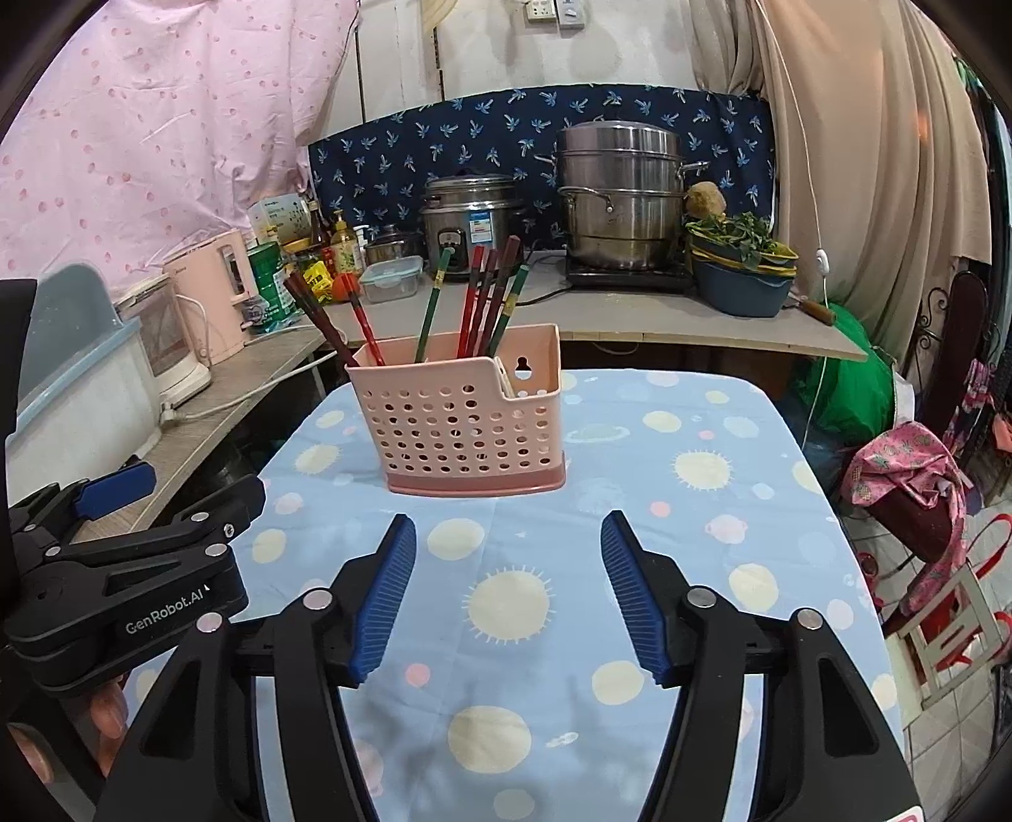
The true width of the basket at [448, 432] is 17.7 cm.
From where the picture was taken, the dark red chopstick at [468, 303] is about 34.0 cm away.
